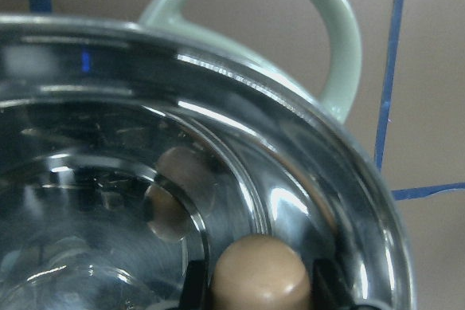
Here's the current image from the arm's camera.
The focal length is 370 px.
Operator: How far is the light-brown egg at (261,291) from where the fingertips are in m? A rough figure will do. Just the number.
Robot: 0.03
